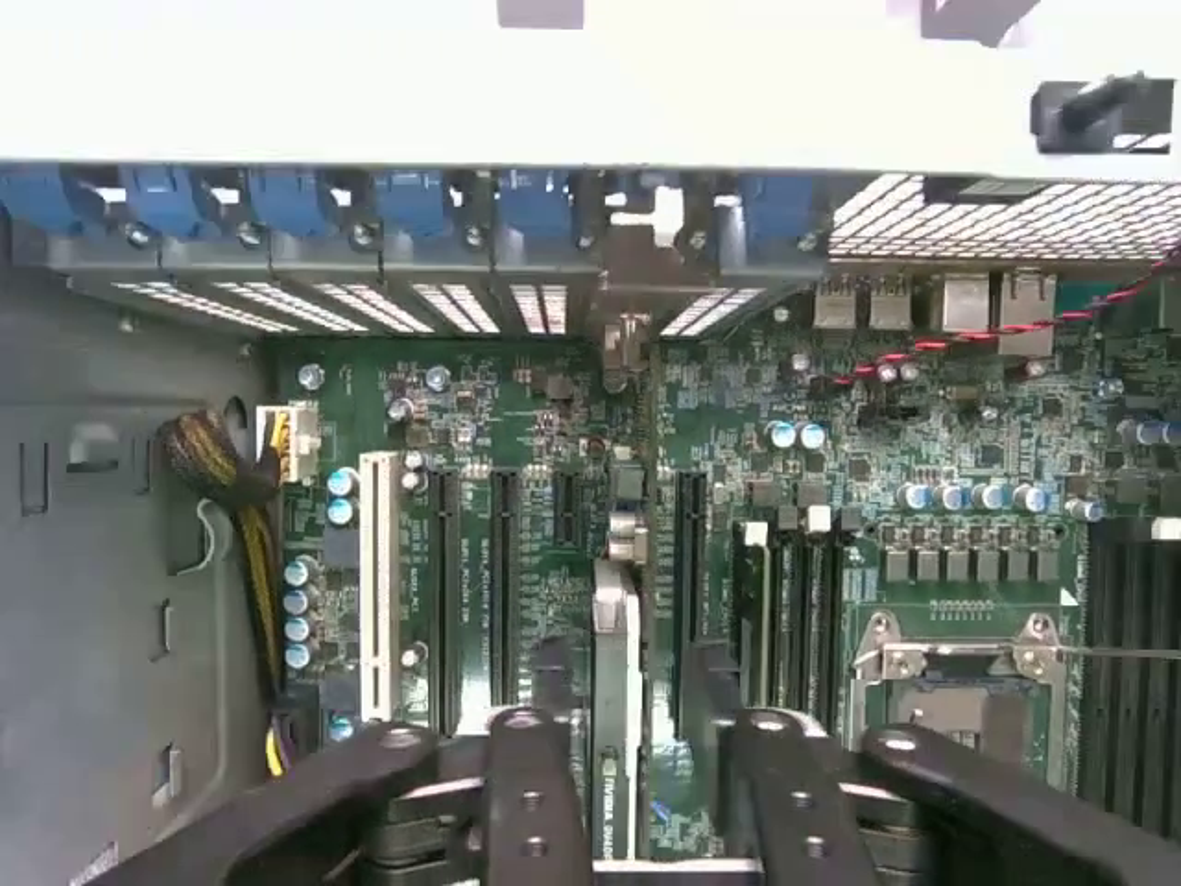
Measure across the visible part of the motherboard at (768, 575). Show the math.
Real span ~ 27.5 cm
Opposite edges: (284, 615), (1087, 549)
Span in pixels = sqrt((1087 - 284)**2 + (615 - 549)**2) = 806 px
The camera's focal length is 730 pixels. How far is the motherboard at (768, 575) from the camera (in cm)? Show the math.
Distance = focal length * real span / span in pixels = 730 * 27.5 / 806 = 24.9 cm
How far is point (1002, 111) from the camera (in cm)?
9.4
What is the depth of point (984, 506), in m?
0.241
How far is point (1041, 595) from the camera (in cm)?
25.0
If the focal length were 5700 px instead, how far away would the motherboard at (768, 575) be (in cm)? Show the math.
Distance = focal length * real span / span in pixels = 5700 * 27.5 / 806 = 194.5 cm
